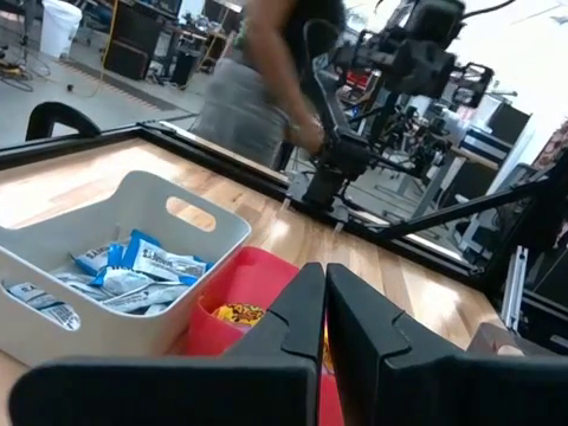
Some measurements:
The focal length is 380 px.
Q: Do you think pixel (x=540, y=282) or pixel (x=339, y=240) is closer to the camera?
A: Pixel (x=339, y=240)
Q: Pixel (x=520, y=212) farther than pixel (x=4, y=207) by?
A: 289 mm
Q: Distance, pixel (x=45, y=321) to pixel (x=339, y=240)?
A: 498 mm
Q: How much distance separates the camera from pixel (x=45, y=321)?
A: 233 mm
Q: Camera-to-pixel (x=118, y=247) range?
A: 355 mm
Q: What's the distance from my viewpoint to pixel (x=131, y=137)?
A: 710 mm
